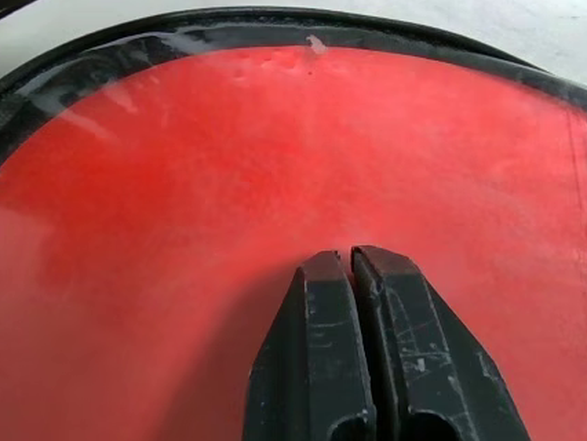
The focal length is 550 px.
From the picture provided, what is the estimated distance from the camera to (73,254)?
0.105 m

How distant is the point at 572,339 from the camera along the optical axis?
0.340 feet

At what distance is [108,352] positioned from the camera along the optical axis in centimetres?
9.6

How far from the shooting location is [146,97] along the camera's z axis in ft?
0.423

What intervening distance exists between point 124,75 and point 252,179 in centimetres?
4.3

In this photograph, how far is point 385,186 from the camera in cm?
12.2

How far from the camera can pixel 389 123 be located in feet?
0.436

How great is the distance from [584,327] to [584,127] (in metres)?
0.054

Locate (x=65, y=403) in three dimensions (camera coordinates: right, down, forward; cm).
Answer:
(-3.8, 3.0, 9.0)

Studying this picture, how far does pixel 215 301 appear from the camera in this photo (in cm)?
10.3

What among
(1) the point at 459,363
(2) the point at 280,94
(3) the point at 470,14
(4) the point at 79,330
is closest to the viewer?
(1) the point at 459,363

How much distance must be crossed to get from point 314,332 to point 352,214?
0.167 feet

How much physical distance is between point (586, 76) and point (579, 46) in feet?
0.052

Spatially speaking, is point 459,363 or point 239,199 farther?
point 239,199

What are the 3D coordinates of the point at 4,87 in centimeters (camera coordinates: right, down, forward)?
(-6.5, -3.0, 12.0)

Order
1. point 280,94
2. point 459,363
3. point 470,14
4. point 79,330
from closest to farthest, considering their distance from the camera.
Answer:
point 459,363, point 79,330, point 280,94, point 470,14

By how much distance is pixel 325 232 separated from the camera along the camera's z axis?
113mm

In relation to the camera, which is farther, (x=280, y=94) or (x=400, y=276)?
(x=280, y=94)

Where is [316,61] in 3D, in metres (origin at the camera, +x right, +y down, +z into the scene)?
(0.006, -0.042, 0.142)

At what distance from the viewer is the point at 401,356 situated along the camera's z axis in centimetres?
6.5

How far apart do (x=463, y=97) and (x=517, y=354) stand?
68mm

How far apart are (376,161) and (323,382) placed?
73 millimetres

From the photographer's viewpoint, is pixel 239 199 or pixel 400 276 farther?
pixel 239 199
